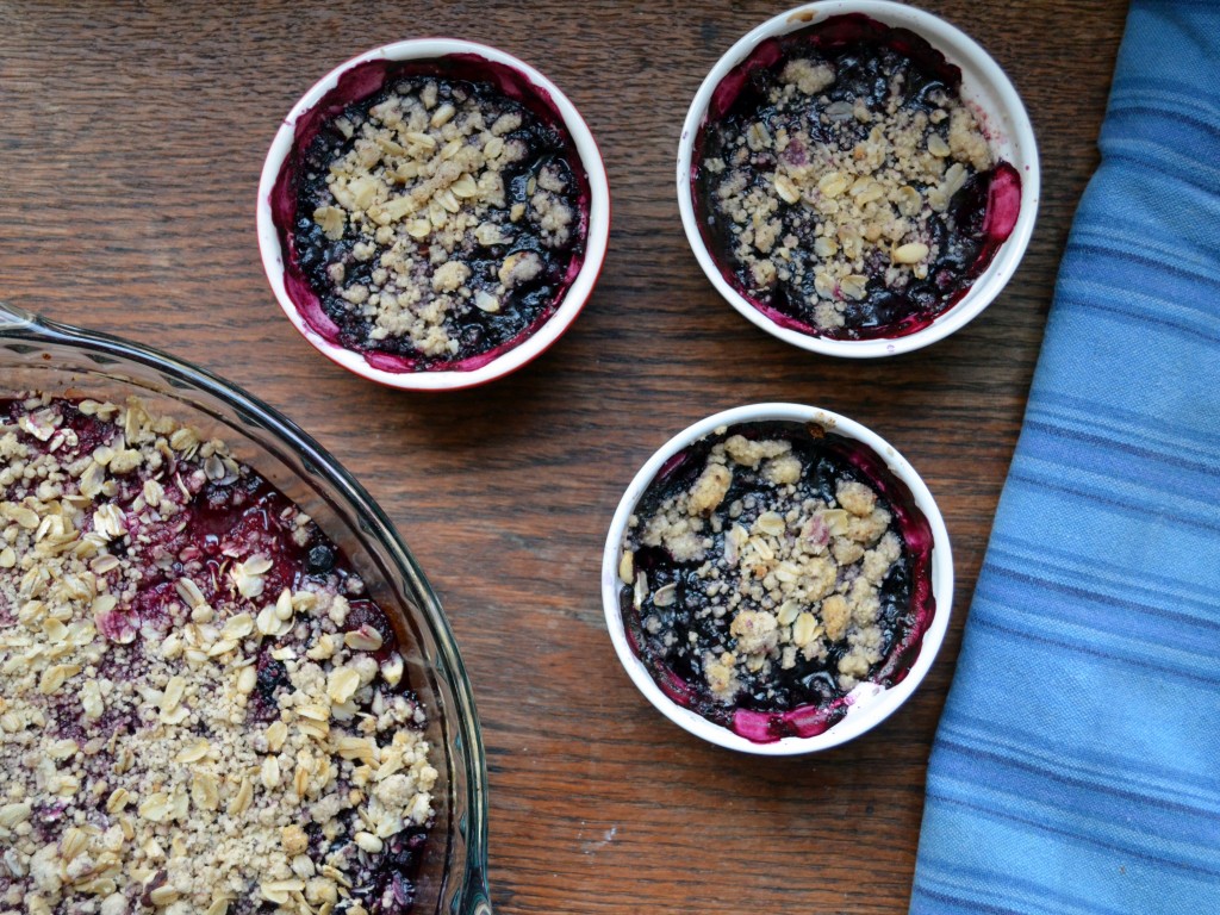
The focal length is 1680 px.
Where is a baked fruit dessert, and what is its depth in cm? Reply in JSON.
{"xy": [851, 182], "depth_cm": 43.7}
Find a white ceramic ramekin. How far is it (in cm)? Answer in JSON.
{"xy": [572, 290], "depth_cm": 43.0}
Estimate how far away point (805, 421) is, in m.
0.43
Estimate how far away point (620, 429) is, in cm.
44.7
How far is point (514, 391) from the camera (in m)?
0.45
